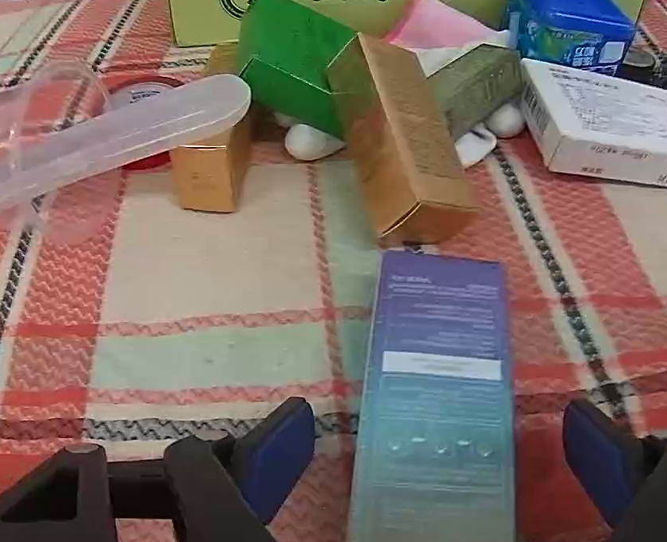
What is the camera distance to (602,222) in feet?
0.749

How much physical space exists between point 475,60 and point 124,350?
189 mm

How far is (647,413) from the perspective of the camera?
0.166m

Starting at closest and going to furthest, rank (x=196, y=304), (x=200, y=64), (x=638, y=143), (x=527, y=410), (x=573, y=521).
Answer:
(x=573, y=521) < (x=527, y=410) < (x=196, y=304) < (x=638, y=143) < (x=200, y=64)

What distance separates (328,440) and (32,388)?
0.098 meters

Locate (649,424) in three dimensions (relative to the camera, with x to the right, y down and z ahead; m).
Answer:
(0.097, 0.049, 0.163)

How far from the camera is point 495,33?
27.7 cm

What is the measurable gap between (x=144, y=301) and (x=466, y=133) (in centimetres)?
15.1

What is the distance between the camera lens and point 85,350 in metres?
0.183

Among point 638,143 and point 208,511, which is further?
point 638,143

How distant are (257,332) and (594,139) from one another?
0.155 metres

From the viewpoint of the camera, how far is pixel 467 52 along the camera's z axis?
257 millimetres

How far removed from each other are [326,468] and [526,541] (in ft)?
0.189

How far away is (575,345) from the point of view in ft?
0.608

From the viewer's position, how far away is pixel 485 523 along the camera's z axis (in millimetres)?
119

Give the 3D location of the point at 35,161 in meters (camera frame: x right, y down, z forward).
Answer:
(-0.120, -0.042, 0.212)

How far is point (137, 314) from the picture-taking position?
0.638 ft

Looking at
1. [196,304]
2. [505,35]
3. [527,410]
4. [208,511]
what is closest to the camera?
[208,511]

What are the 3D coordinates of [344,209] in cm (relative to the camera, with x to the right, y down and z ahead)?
(0.4, -2.4, 22.8)

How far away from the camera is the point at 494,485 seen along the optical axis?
125 millimetres

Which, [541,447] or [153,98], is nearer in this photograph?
[541,447]

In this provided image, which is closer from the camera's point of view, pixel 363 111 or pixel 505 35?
pixel 363 111

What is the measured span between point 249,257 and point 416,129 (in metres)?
0.074
